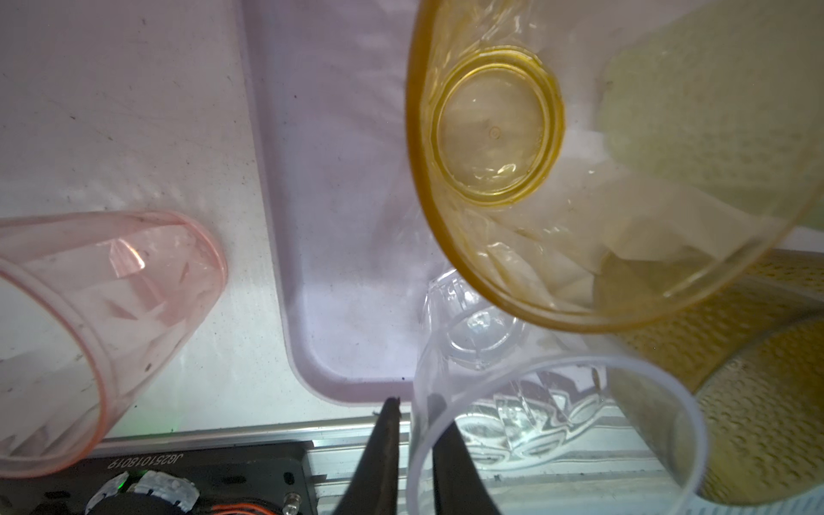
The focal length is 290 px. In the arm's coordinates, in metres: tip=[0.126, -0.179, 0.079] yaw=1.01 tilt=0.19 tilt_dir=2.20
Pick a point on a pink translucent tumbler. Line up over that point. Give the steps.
Pink translucent tumbler: at (110, 254)
Where the gripper would land: (404, 312)
Offset right in the image ≈ -0.099 m
Offset up in the image ≈ 0.049 m
Image right, in the arm's axes = (cos(yaw), sin(yaw)) = (cos(1.01), sin(1.01)) = (0.532, 0.847)
Image up, in the arm's axes = (-sin(yaw), cos(yaw)) = (-0.847, 0.532)
Move = offset right * image right + offset up * image up = -0.099 * (0.532, 0.847) + 0.049 * (-0.847, 0.532) = (-0.094, -0.058) m
New position = tip + move = (0.126, -0.179) + (-0.094, -0.058) = (0.032, -0.237) m
Distance to move = sqrt((-0.094)^2 + (-0.058)^2) = 0.110 m
Lined up already (within 0.02 m)? 0.110 >= 0.02, so no
